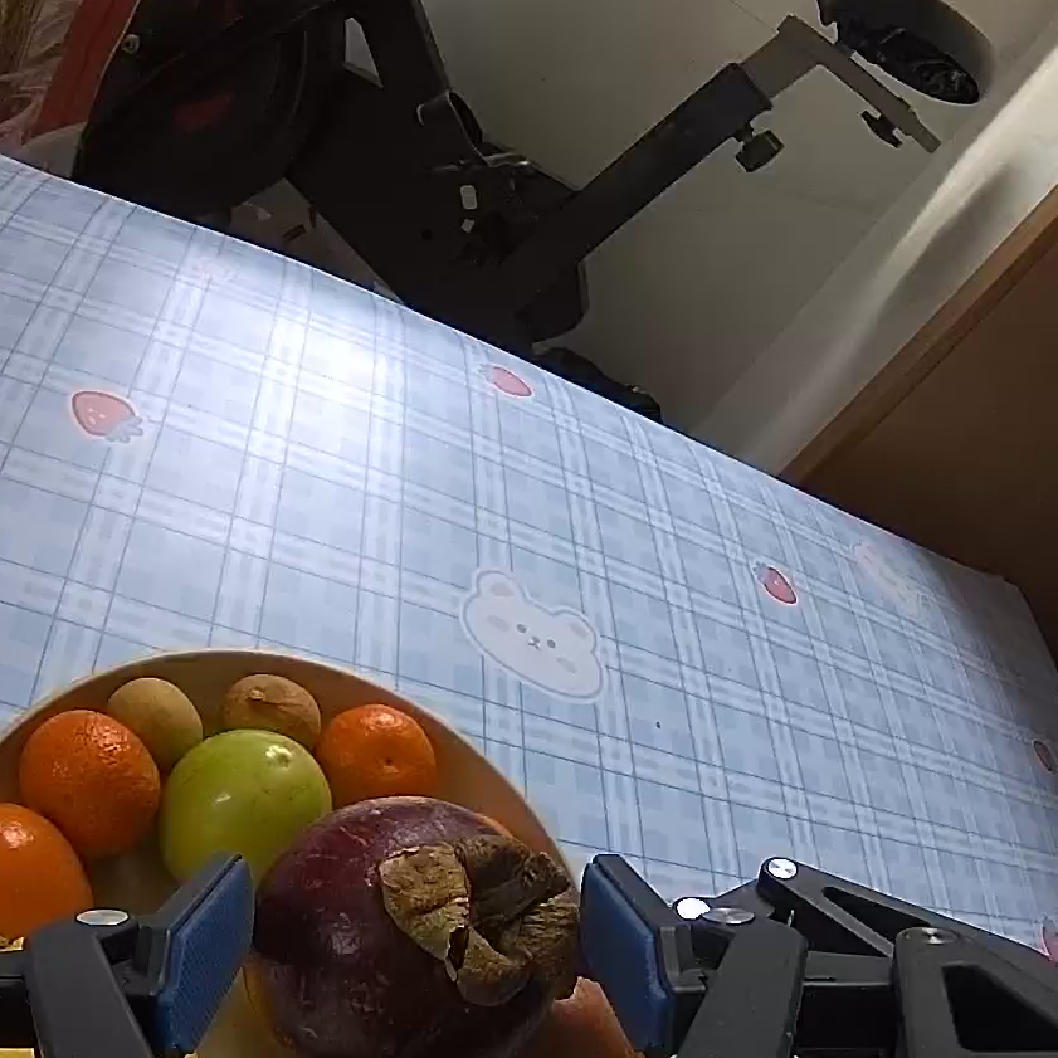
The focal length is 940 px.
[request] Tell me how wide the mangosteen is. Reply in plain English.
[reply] The mangosteen: about 51mm.
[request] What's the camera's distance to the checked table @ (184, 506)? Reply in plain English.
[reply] Its depth is about 324mm.
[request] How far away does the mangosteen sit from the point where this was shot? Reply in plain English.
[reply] The camera is 138mm from the mangosteen.
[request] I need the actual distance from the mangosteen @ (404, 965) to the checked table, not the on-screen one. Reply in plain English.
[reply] 226mm
